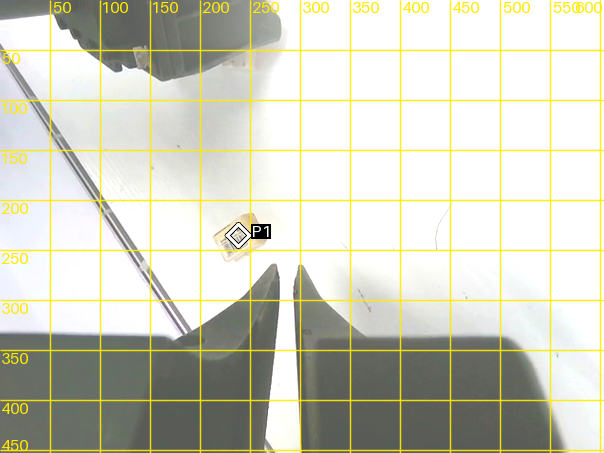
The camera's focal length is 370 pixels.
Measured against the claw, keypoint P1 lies left.
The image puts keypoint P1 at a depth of 25 centimetres.
